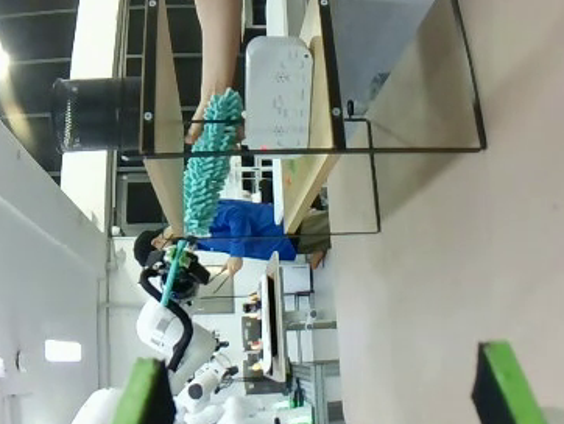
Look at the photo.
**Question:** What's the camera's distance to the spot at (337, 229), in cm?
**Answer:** 125.6 centimeters

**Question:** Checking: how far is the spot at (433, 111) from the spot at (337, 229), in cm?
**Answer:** 60.5 centimeters

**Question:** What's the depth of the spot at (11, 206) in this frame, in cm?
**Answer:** 345.0 centimeters

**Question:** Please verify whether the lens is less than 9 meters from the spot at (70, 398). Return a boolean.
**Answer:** true

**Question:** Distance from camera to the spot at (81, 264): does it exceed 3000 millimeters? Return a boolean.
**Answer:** true

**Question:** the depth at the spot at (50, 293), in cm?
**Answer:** 413.8 centimeters

